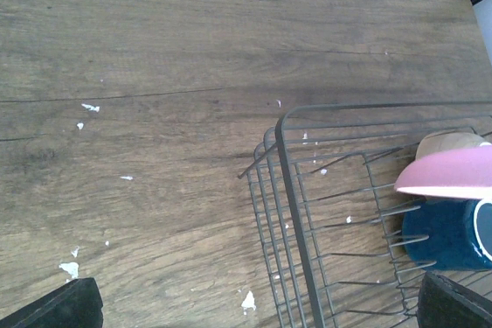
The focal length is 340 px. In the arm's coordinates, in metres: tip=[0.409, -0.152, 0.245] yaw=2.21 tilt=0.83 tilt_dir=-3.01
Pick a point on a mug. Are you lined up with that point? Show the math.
Mug: pixel (467, 231)
Going straight down, the gripper lands at: (134, 277)
Error right in the image ≈ 0.316 m
Error up in the image ≈ 0.040 m
Image right, in the arm's axes = (cos(yaw), sin(yaw)) = (cos(2.21), sin(2.21)) = (-0.597, 0.803)
Image up, in the arm's axes = (-sin(yaw), cos(yaw)) = (-0.803, -0.597)
Move = error right × image right + error up × image up = 0.316 × (-0.597, 0.803) + 0.040 × (-0.803, -0.597) = (-0.221, 0.230) m
Goal = tip + move = (0.409, -0.152) + (-0.221, 0.230) = (0.188, 0.078) m
Length of the move = √((-0.221)² + 0.230²) = 0.319 m
Lined up (within 0.02 m)? 0.319 ≥ 0.02, so no
